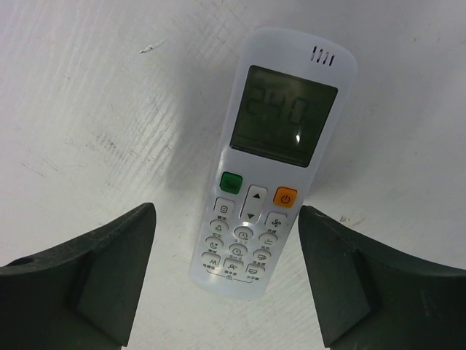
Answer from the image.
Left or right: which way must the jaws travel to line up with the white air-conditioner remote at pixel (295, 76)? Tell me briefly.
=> Right, no doubt.
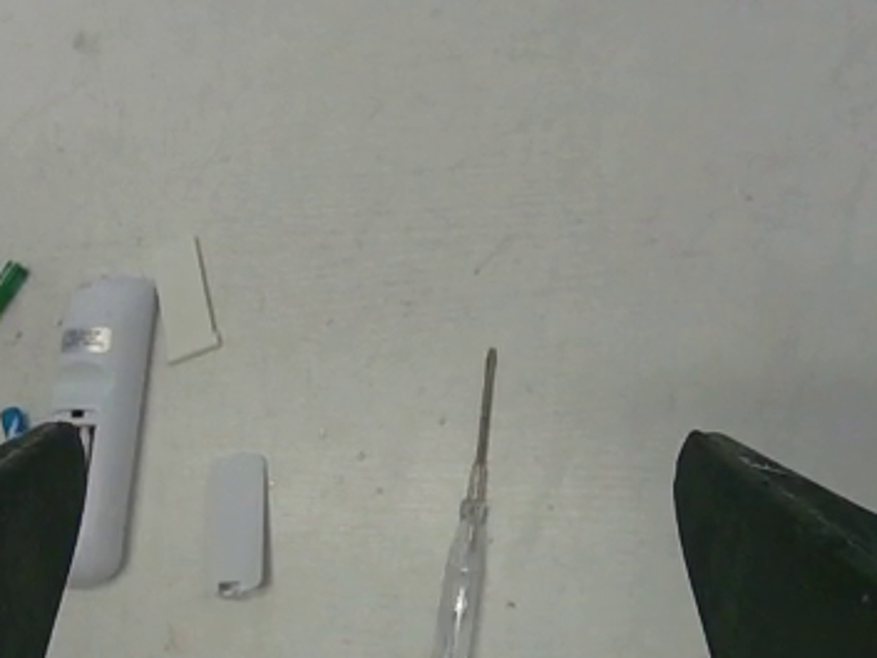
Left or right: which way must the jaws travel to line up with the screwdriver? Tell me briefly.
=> Right, no doubt.
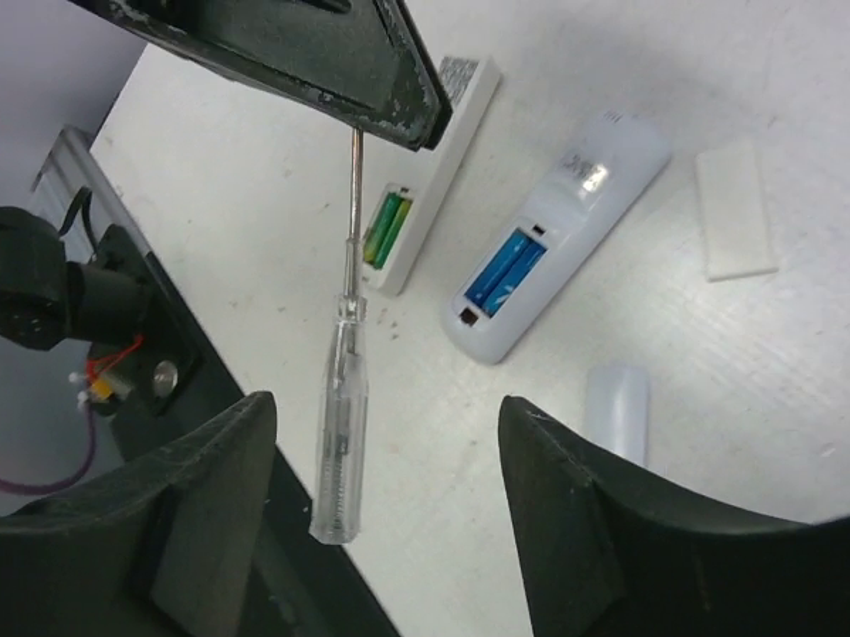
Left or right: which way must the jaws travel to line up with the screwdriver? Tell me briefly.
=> Left, no doubt.
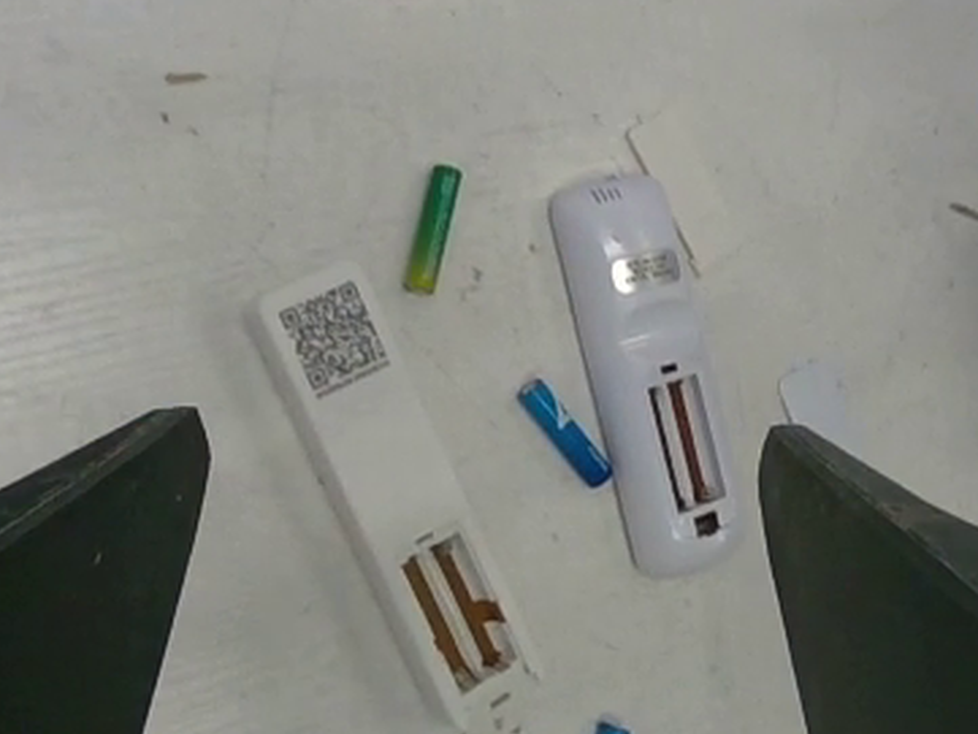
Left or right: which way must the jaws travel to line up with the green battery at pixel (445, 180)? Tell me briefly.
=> Left, no doubt.
